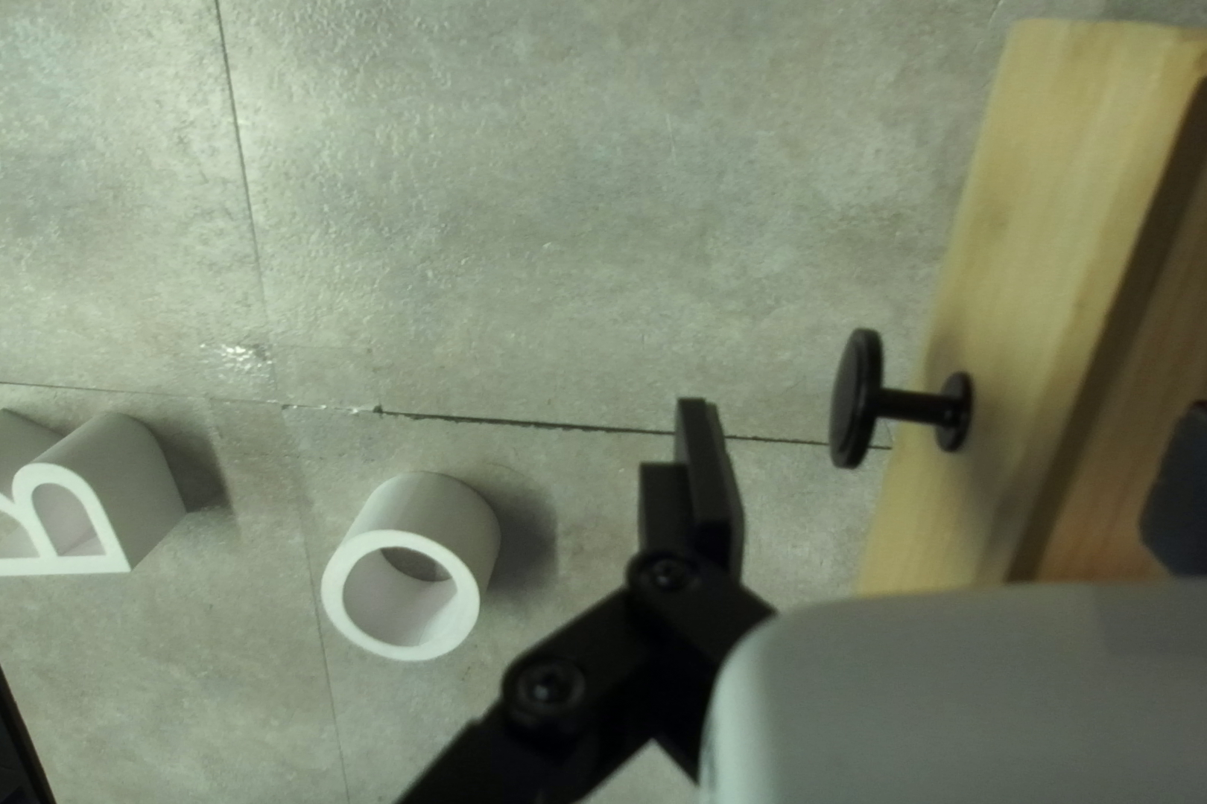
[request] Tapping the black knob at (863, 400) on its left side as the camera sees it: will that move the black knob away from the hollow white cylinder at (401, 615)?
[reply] yes
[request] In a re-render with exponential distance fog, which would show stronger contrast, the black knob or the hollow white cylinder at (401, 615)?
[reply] the black knob
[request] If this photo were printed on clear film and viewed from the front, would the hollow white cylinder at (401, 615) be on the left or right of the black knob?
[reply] left
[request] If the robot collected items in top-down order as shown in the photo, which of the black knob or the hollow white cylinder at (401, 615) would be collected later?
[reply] the hollow white cylinder
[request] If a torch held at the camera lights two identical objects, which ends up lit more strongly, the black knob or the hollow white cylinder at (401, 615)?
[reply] the black knob
